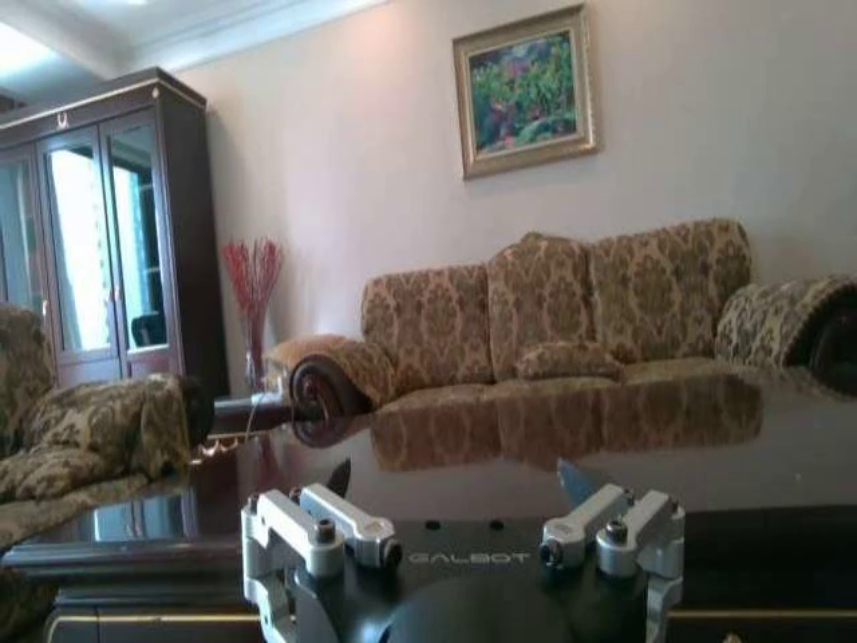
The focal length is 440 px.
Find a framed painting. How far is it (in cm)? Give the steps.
Position in the image: (522, 73)
Edges: (458, 97), (592, 84)
Size in pixels = √((592 − 458)² + (97 − 84)²) = 135 px
Physical size ≈ 79.4 cm
Distance from the camera = focal length × physical size / size in pixels = 440 × 79.4 / 135 = 258.8 cm
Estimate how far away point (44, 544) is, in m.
0.704
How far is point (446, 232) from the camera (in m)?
2.750
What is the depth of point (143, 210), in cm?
277.6
